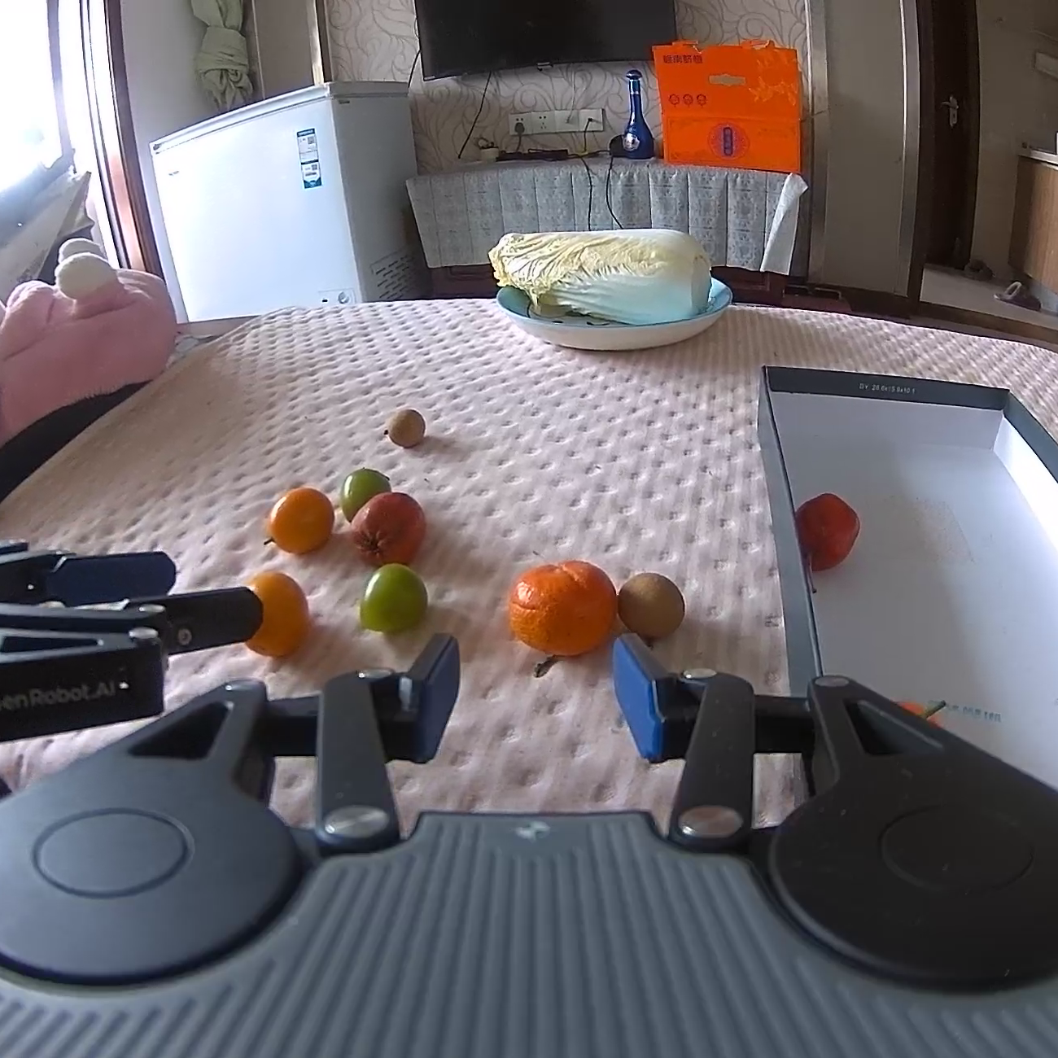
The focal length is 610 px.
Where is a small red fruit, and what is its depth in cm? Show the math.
Location: (387, 531)
Endpoints: (351, 529), (424, 529)
Size in pixels = 424 - 351 = 73 px
Actual size ≈ 3.4 cm
Depth = focal length · actual size / size in pixels = 610 · 3.4 / 73 = 28.4 cm
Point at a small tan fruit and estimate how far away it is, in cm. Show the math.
Location: (649, 604)
Endpoints: (618, 606), (684, 606)
Size in pixels = 684 - 618 = 66 px
Actual size ≈ 2.5 cm
Depth = focal length · actual size / size in pixels = 610 · 2.5 / 66 = 23.1 cm
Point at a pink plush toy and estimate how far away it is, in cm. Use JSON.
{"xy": [89, 336], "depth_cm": 42.1}
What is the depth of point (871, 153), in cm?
157.0
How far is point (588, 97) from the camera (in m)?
1.777
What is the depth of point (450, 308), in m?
0.591
